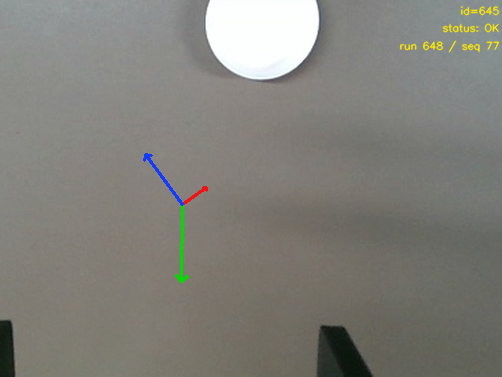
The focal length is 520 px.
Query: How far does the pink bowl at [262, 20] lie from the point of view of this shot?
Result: Roughly 0.578 metres.
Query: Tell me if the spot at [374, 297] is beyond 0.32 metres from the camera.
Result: yep
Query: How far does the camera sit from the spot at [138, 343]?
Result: It's about 0.677 metres away.
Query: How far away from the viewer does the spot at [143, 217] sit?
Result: It's roughly 0.634 metres from the lens.
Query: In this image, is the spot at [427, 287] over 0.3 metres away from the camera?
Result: yep
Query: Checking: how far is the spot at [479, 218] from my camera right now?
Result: Roughly 0.654 metres.
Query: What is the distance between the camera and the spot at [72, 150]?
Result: I'd estimate 0.609 metres.
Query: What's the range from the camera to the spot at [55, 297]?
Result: It's 0.656 metres away.
